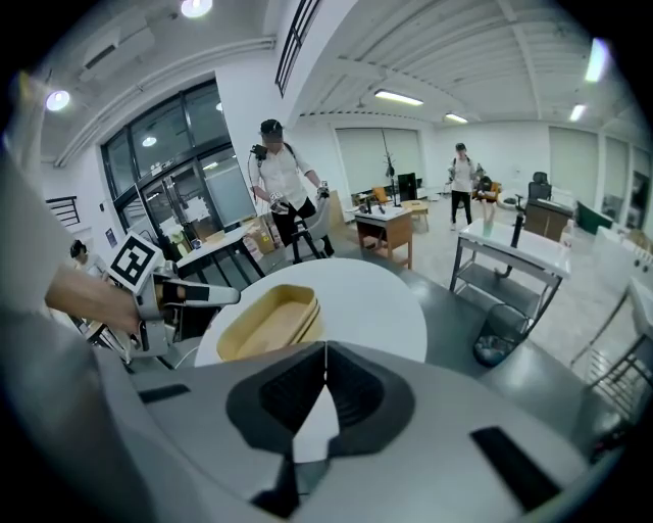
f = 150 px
Which is farther from the spot the photo was taken from, the surface at <255, 141> or the surface at <400, 280>? Answer: surface at <255, 141>
Which one is closer up, the surface at <372, 292> or the surface at <313, 130>? Answer: surface at <372, 292>
The surface at <268, 254> or the surface at <373, 177>, which one's closer? Answer: surface at <268, 254>
depth from camera for the surface at <351, 244>
(Unit: metres) Just the number. Answer: 2.30
